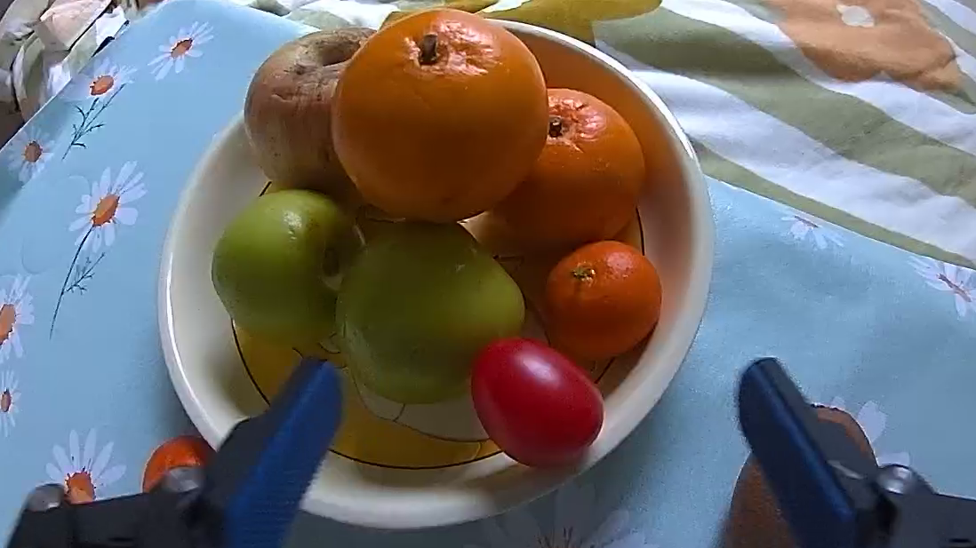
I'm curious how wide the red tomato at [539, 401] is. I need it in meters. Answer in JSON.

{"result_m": 0.035}

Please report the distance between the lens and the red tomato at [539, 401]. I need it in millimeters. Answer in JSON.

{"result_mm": 120}

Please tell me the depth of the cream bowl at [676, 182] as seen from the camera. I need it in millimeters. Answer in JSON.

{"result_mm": 180}

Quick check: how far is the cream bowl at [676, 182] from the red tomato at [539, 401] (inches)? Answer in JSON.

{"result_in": 3.7}

